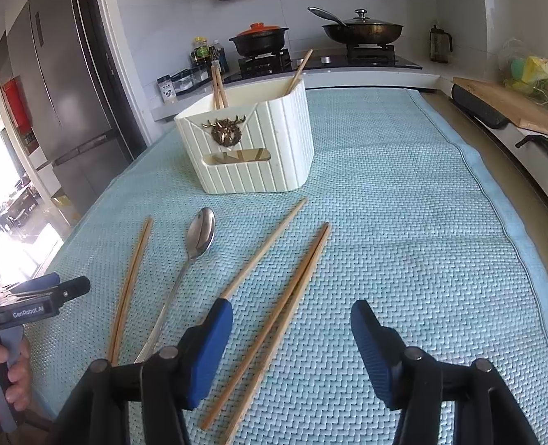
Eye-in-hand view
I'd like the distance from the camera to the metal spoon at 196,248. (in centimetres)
28.1 centimetres, roughly.
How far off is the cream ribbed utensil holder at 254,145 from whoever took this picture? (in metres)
Maybe 0.294 metres.
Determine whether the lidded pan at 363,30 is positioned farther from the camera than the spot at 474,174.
yes
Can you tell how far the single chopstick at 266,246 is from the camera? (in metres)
Its depth is about 0.259 metres.
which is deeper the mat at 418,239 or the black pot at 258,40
The black pot, it's more distant.
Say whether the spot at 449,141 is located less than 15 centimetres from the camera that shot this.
no
